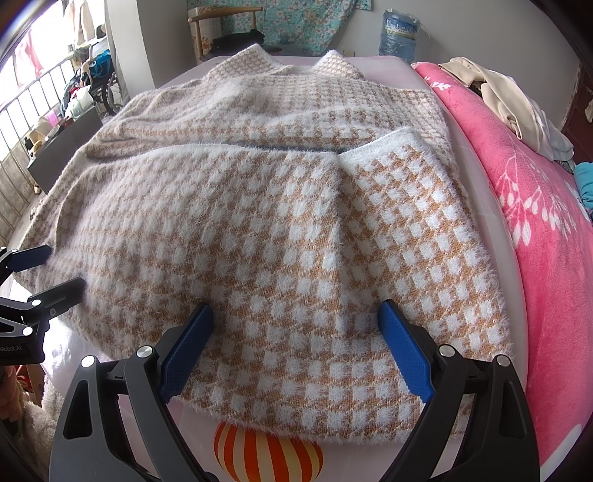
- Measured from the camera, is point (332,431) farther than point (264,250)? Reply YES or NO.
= NO.
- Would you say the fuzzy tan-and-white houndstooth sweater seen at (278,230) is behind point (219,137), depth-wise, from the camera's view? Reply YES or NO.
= NO.
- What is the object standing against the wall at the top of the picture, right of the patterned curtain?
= It is a large clear blue plastic water bottle.
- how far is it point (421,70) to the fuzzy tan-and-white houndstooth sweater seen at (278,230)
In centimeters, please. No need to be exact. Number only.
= 61
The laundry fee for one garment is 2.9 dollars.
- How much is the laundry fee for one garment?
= The laundry fee for one garment is 2.9 dollars.
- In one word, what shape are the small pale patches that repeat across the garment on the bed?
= Square
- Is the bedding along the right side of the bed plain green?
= No, the bedding on the right side is pink with a white leafy pattern.
